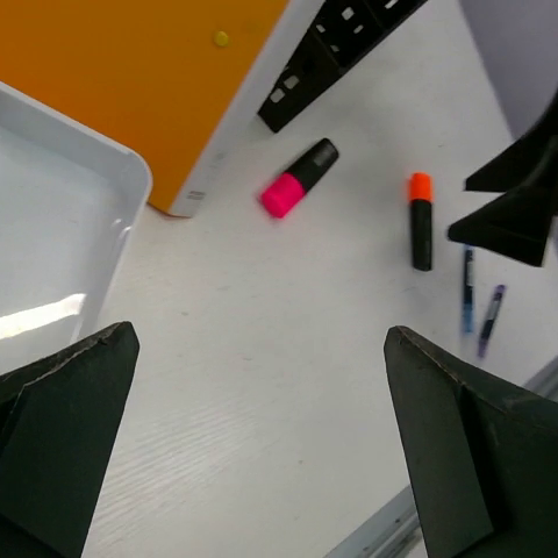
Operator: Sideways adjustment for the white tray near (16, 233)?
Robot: left by 14.5 centimeters
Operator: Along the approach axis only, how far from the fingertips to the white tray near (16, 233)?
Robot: around 10.6 centimeters
